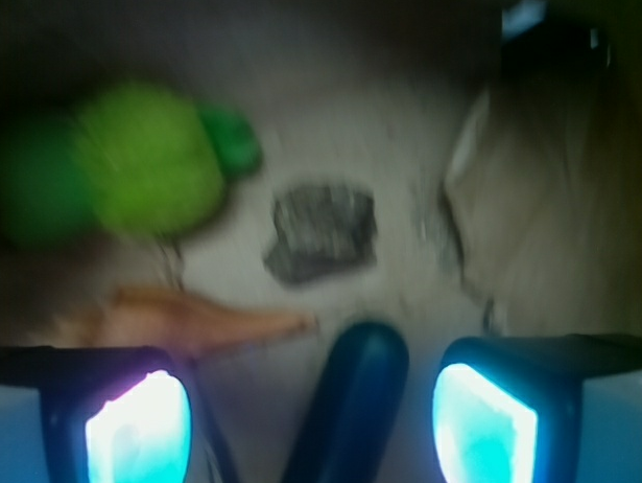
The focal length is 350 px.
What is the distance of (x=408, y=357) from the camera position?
0.121 m

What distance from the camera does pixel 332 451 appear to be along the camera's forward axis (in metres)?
0.099

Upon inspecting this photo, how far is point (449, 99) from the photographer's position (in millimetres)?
131

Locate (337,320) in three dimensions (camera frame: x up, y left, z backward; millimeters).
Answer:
(-27, -6, -120)

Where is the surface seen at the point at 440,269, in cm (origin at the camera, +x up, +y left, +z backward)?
(-1.0, -4.3, -12.6)

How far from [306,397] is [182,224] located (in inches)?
2.78

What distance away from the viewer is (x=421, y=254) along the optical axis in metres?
0.126

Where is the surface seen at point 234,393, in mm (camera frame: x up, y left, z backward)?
(-51, 29, -113)

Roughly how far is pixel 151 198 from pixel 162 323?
0.035 metres

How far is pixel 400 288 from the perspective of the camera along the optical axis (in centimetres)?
12.4

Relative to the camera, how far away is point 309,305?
0.120 metres

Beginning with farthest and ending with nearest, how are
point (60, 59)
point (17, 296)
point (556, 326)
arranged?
point (556, 326) > point (17, 296) > point (60, 59)

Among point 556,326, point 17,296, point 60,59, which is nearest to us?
point 60,59

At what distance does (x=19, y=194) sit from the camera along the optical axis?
80 millimetres

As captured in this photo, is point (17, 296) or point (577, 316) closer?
point (17, 296)

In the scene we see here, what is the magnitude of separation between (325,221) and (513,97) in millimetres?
89

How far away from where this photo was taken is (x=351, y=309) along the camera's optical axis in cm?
12.1

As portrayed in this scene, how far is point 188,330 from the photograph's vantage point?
0.324 feet

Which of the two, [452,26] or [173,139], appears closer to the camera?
[173,139]

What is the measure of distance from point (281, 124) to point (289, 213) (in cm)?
4.3

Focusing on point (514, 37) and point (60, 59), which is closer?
point (60, 59)

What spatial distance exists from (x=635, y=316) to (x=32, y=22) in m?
0.214
